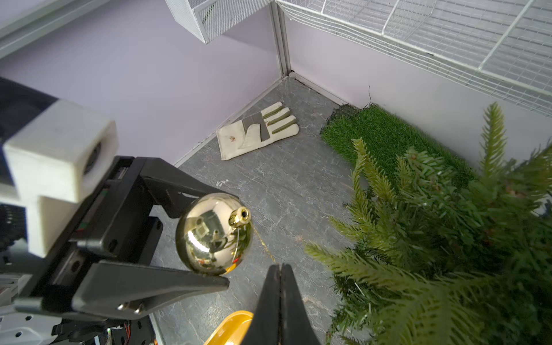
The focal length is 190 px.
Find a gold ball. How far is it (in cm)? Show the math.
Location: (215, 226)
Endpoints: (179, 219), (247, 247)
Apparent size = √((247 − 179)² + (247 − 219)²) = 74 px
Real size ≈ 5.3 cm
Depth = focal length × real size ÷ apparent size = 190 × 5.3 ÷ 74 = 13.6 cm
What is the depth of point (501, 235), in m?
0.114
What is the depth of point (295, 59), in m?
0.690
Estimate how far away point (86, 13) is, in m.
0.349
